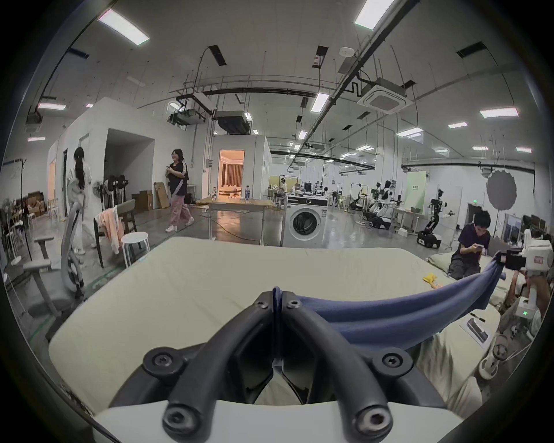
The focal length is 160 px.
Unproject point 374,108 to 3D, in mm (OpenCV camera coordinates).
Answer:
(2423, -2823, 2942)

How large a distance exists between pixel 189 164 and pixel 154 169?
6.141 feet

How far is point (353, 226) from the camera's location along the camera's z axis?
4.61 metres

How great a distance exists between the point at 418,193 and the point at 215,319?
240.68 inches

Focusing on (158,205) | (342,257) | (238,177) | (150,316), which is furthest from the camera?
(238,177)

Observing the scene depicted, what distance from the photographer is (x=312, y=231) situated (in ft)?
7.78

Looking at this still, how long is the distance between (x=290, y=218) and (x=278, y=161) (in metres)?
6.38

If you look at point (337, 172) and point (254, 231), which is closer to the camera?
point (254, 231)

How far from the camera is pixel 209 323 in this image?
1.356 ft

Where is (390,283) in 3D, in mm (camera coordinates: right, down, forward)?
(598, 328, 691)

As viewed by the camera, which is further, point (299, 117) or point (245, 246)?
point (299, 117)

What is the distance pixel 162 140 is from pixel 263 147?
4044mm

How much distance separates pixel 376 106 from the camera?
9.235 feet

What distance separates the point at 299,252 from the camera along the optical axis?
105.6 cm

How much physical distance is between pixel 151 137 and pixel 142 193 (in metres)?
1.76

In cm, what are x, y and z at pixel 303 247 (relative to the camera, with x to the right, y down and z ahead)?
(37.9, 36.9, 234.8)

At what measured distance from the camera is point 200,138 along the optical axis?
562.8 centimetres

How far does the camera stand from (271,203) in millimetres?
2113

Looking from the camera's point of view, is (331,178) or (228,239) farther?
(331,178)

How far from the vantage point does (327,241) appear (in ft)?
10.19

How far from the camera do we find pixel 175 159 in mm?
2488

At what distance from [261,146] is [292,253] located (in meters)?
6.51

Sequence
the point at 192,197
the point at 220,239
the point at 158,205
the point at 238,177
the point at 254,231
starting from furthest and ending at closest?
the point at 238,177, the point at 192,197, the point at 158,205, the point at 254,231, the point at 220,239
